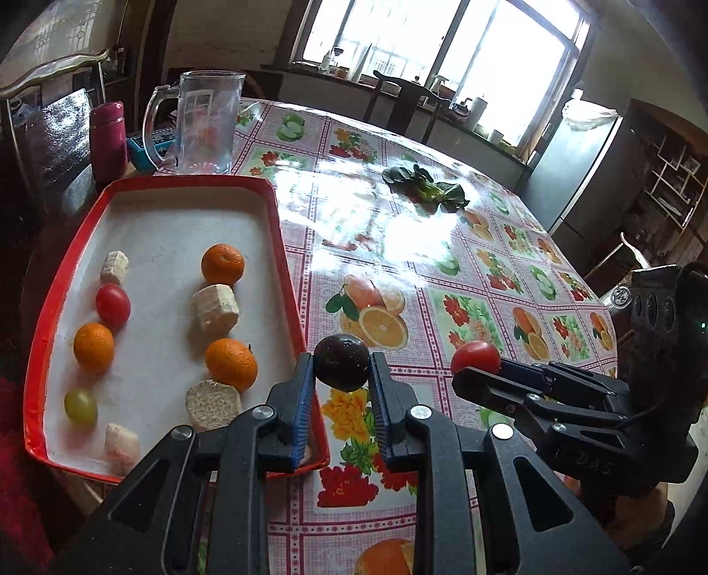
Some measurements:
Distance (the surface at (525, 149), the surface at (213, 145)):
2.08 metres
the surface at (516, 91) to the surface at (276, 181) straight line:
1.97 metres
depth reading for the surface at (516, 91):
1.20 metres
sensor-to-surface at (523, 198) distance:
1.52 metres
